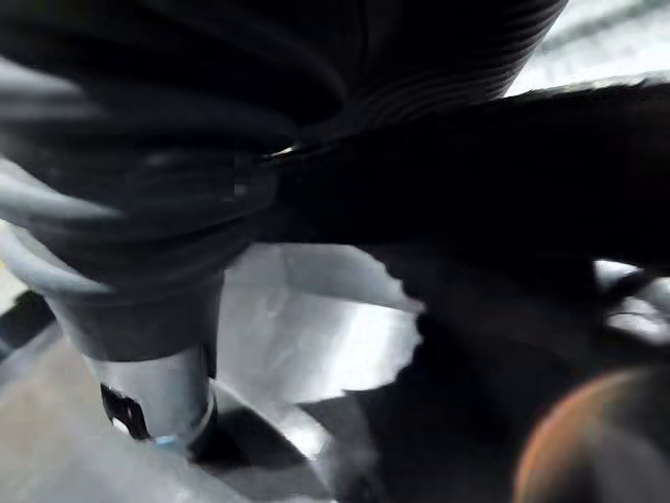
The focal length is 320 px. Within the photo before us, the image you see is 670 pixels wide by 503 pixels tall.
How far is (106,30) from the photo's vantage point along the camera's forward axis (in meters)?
0.031

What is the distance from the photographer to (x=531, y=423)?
0.210 feet

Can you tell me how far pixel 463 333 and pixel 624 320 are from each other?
33 mm

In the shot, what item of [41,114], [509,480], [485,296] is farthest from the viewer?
[485,296]

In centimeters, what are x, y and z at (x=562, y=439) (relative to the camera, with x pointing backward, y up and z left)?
(-6.1, -3.4, -4.5)

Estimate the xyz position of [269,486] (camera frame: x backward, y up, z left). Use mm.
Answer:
(-67, -47, 12)

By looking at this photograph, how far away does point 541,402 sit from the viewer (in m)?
0.066

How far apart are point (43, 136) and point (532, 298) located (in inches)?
3.68

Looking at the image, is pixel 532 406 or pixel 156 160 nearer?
pixel 156 160

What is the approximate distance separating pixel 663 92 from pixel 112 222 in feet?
0.279

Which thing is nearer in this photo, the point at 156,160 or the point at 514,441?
the point at 156,160

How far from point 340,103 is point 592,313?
71 mm

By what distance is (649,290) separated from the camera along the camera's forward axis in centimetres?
6.8

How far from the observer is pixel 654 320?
0.214 ft

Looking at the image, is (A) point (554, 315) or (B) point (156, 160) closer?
(B) point (156, 160)

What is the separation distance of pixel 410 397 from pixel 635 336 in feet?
0.159

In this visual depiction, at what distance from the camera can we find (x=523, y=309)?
7.6 cm

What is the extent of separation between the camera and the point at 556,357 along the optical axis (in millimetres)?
69

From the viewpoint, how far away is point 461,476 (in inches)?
2.43

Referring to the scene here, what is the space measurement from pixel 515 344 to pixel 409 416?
3.0 cm

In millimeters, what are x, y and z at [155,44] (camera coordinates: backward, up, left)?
(-34, 23, 18)

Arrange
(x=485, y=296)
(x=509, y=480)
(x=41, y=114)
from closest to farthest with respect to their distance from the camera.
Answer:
(x=41, y=114) < (x=509, y=480) < (x=485, y=296)

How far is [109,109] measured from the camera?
34 mm
